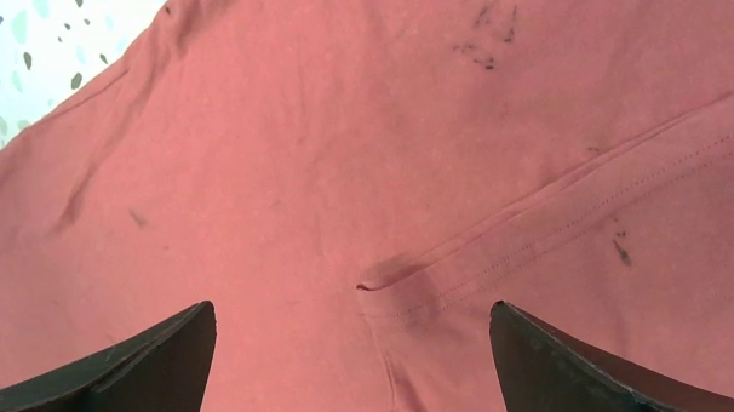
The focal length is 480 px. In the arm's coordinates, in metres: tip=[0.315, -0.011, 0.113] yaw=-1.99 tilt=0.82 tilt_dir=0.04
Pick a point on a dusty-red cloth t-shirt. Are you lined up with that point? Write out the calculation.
Dusty-red cloth t-shirt: at (353, 152)
Spot straight below the gripper: (440, 262)
Offset right in the picture ≈ -0.047 m
Offset up in the picture ≈ 0.056 m
Picture right, in the arm's axes = (cos(yaw), sin(yaw)) = (cos(-1.99), sin(-1.99)) = (-0.407, -0.913)
Picture up, in the arm's axes = (-sin(yaw), cos(yaw)) = (0.913, -0.407)
Move = offset right * picture right + offset up * picture up = -0.047 * (-0.407, -0.913) + 0.056 * (0.913, -0.407) = (0.070, 0.020) m
Target = tip + move = (0.315, -0.011) + (0.070, 0.020) = (0.385, 0.009) m
Length of the move = sqrt(0.070^2 + 0.020^2) = 0.073 m
Lined up (within 0.02 m)? 0.073 >= 0.02, so no
